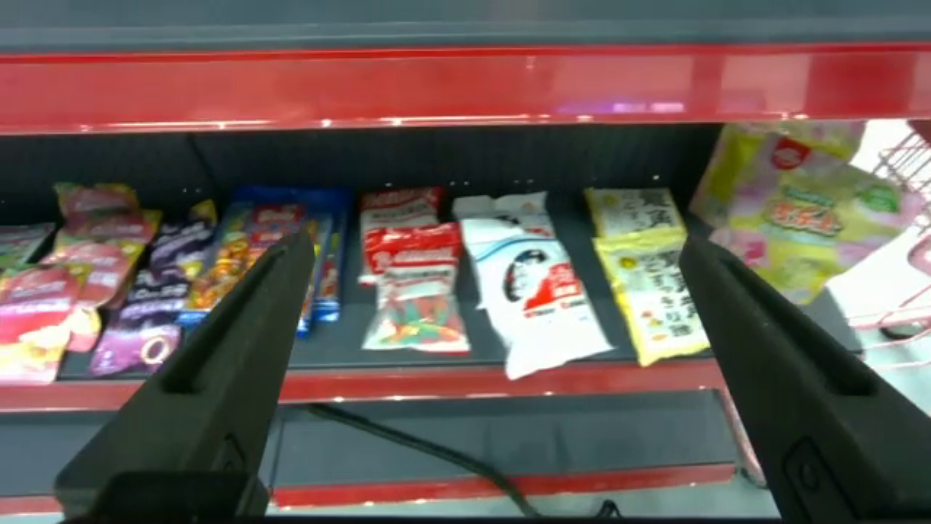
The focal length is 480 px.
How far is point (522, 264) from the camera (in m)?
0.543
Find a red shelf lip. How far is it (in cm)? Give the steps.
Location: (224, 89)
Edges: (464, 49), (466, 124)
Size in the image = √((466 - 464)² + (124 - 49)²) = 75 px
Real size ≈ 3.8 cm
Distance from the camera = focal length · real size / size in the image = 480 · 3.8 / 75 = 24.3 cm
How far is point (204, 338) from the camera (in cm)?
8.8
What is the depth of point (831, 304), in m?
0.551
